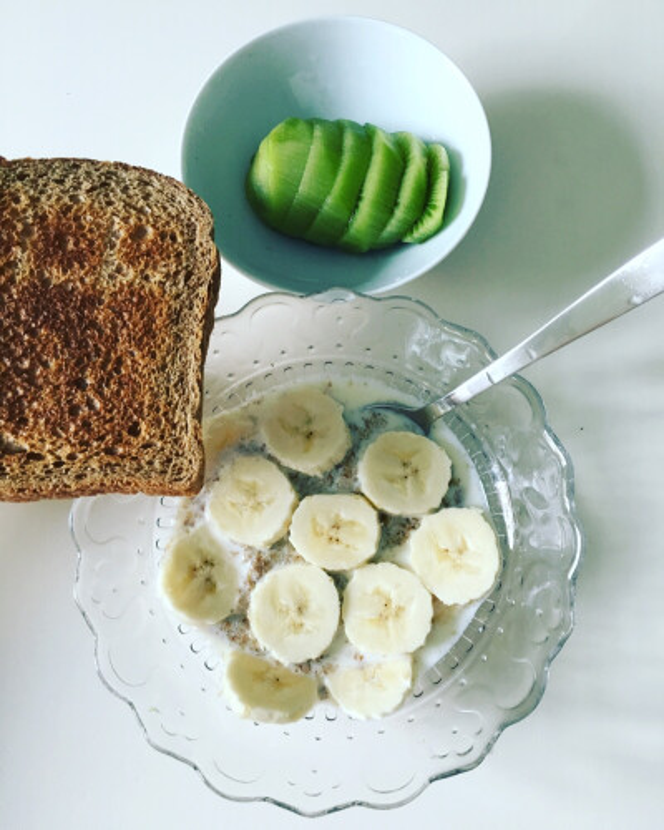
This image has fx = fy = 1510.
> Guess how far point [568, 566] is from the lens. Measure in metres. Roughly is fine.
0.53 m
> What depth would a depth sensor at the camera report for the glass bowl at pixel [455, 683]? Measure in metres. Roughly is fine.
0.53 m
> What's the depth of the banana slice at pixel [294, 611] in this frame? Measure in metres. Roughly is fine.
0.53 m
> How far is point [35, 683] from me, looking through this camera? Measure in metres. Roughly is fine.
0.55 m
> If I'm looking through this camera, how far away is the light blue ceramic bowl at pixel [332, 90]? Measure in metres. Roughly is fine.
0.56 m
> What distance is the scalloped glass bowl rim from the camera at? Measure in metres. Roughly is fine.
0.52 m
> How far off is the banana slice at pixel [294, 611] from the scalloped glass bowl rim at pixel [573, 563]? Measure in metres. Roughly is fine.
0.10 m
